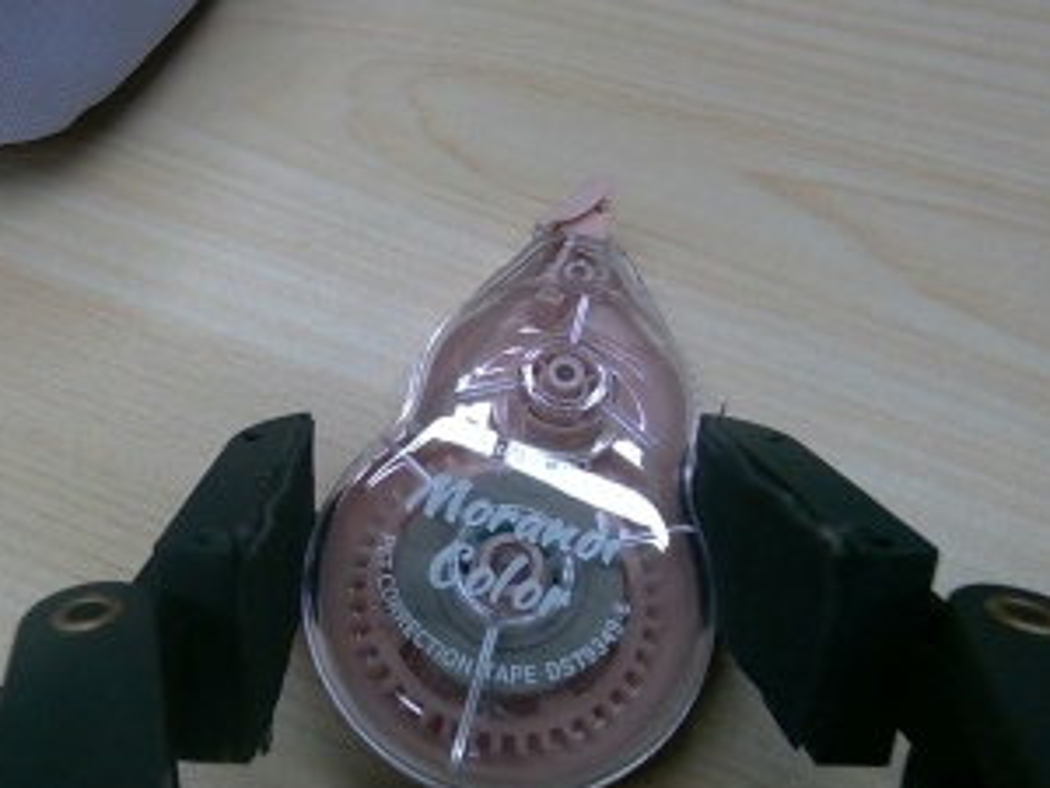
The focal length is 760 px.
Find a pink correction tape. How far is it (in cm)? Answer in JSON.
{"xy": [505, 604], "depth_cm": 7.8}
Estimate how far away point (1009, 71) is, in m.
0.16
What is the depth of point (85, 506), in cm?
11.5
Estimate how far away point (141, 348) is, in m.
0.13
